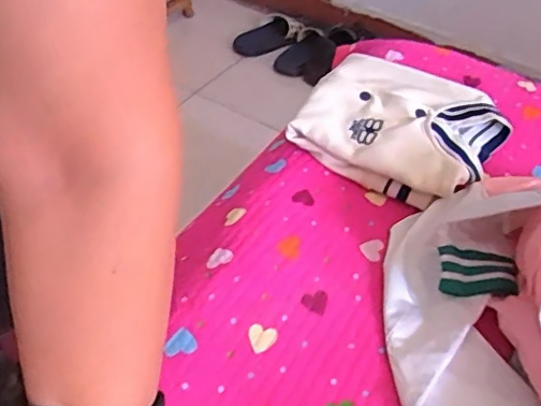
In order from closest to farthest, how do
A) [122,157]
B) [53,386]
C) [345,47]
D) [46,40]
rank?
[46,40] < [122,157] < [53,386] < [345,47]

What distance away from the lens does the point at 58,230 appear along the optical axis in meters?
0.259

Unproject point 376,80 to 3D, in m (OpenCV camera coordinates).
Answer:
(0.156, -0.182, 0.888)

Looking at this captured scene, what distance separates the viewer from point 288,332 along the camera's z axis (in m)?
0.632

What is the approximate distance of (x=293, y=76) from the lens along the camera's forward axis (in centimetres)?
182.1

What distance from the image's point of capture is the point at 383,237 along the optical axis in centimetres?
75.1

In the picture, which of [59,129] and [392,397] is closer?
[59,129]

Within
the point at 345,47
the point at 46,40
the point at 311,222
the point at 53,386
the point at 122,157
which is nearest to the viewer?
the point at 46,40

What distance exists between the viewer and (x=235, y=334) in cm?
62.2

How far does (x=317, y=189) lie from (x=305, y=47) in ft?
3.868

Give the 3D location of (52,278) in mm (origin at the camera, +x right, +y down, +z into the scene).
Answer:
(-96, 33, 264)

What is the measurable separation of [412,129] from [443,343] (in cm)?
31.2

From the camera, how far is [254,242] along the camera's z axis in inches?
27.95

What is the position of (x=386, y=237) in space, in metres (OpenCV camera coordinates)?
(0.145, 0.044, 0.751)

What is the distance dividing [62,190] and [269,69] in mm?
1627

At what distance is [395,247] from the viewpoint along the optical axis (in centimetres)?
73.4

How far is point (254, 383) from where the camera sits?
1.937 feet

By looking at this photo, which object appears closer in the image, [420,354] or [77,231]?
[77,231]

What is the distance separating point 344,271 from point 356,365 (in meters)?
0.126

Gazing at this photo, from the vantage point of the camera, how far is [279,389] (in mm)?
590

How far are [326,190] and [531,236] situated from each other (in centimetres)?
26.6

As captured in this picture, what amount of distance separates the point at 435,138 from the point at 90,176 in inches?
25.22

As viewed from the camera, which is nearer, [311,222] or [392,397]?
[392,397]
